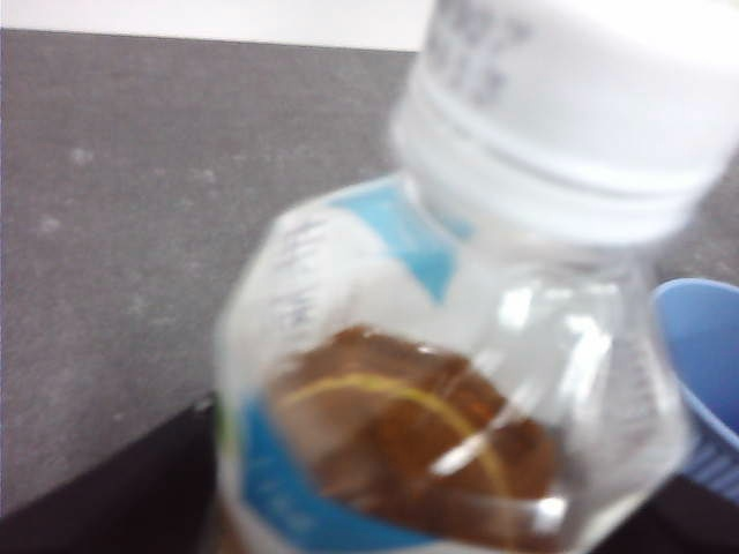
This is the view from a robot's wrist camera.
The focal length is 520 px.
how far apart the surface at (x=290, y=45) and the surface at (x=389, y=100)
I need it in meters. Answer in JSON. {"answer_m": 0.131}
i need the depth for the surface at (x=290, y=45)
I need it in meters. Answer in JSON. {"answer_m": 0.545}
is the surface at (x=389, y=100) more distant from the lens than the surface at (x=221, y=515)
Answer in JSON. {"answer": true}
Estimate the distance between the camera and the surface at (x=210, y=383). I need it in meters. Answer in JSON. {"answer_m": 0.249}
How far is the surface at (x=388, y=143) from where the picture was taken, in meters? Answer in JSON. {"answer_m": 0.446}
